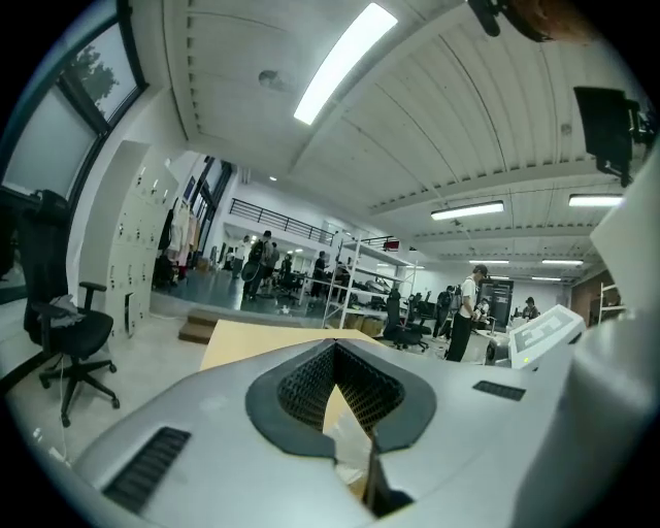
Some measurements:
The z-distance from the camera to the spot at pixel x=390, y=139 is 1.496 m.
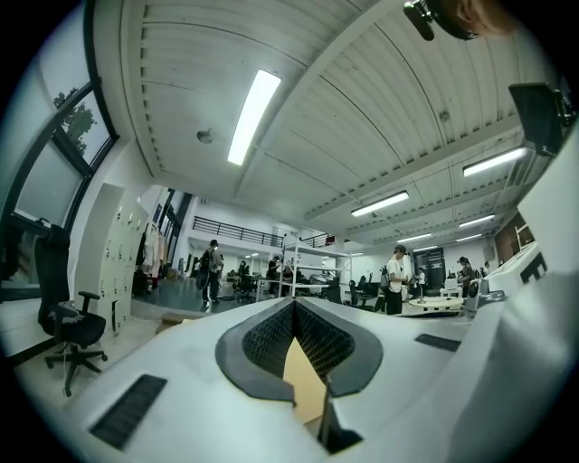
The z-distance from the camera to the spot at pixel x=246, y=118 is 1.004 m.
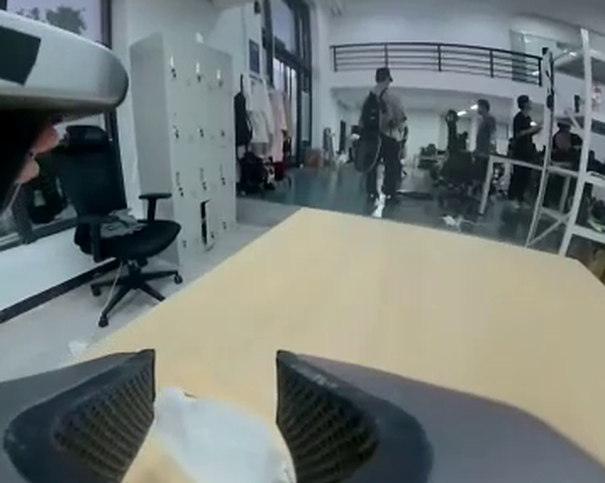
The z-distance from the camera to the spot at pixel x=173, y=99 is 1.463 m.
